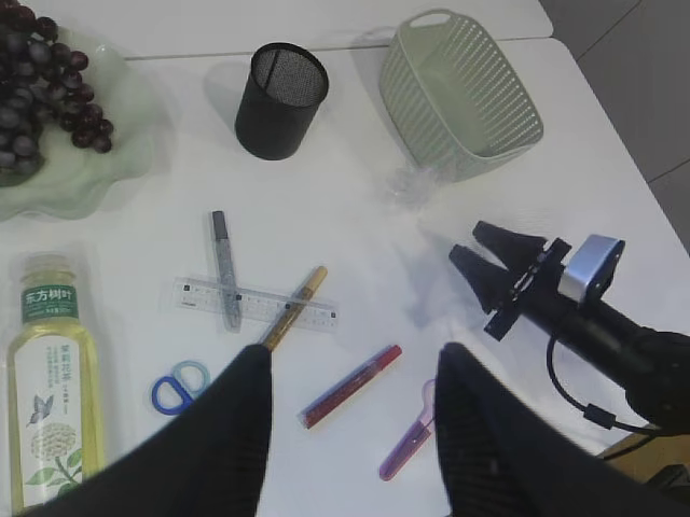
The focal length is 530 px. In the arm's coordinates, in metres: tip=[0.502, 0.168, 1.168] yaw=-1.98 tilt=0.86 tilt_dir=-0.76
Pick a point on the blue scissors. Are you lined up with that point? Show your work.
Blue scissors: pixel (176, 381)
Going straight down, the gripper lands at: (176, 452)
Error right in the image ≈ -0.009 m
Error up in the image ≈ 0.058 m
Image right, in the arm's axes = (cos(yaw), sin(yaw)) = (cos(-1.98), sin(-1.98)) = (-0.398, -0.917)
Image up, in the arm's axes = (-sin(yaw), cos(yaw)) = (0.917, -0.398)
Move = error right * image right + error up * image up = -0.009 * (-0.398, -0.917) + 0.058 * (0.917, -0.398) = (0.057, -0.015) m
Goal = tip + move = (0.502, 0.168) + (0.057, -0.015) = (0.559, 0.153) m
Length of the move = sqrt(0.057^2 + (-0.015)^2) = 0.059 m
Lined up (within 0.02 m)? 0.059 >= 0.02, so no
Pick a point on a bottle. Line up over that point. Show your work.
Bottle: pixel (56, 425)
Going straight down, the gripper lands at: (176, 452)
Error right in the image ≈ -0.092 m
Error up in the image ≈ 0.014 m
Image right, in the arm's axes = (cos(yaw), sin(yaw)) = (cos(-1.98), sin(-1.98)) = (-0.398, -0.917)
Image up, in the arm's axes = (-sin(yaw), cos(yaw)) = (0.917, -0.398)
Move = error right * image right + error up * image up = -0.092 * (-0.398, -0.917) + 0.014 * (0.917, -0.398) = (0.049, 0.079) m
Goal = tip + move = (0.502, 0.168) + (0.049, 0.079) = (0.551, 0.247) m
Length of the move = sqrt(0.049^2 + 0.079^2) = 0.093 m
Lined up to begin with (within 0.02 m)? 0.093 >= 0.02, so no
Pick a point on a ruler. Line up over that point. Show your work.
Ruler: pixel (192, 293)
Going straight down, the gripper lands at: (176, 452)
Error right in the image ≈ -0.006 m (measured in the arm's xy plane; from this camera angle, the point appears right of the landing spot)
Error up in the image ≈ 0.140 m
Image right, in the arm's axes = (cos(yaw), sin(yaw)) = (cos(-1.98), sin(-1.98)) = (-0.398, -0.917)
Image up, in the arm's axes = (-sin(yaw), cos(yaw)) = (0.917, -0.398)
Move = error right * image right + error up * image up = -0.006 * (-0.398, -0.917) + 0.140 * (0.917, -0.398) = (0.131, -0.050) m
Goal = tip + move = (0.502, 0.168) + (0.131, -0.050) = (0.633, 0.118) m
Length of the move = sqrt(0.131^2 + (-0.050)^2) = 0.140 m
Lined up to begin with (within 0.02 m)? 0.140 >= 0.02, so no
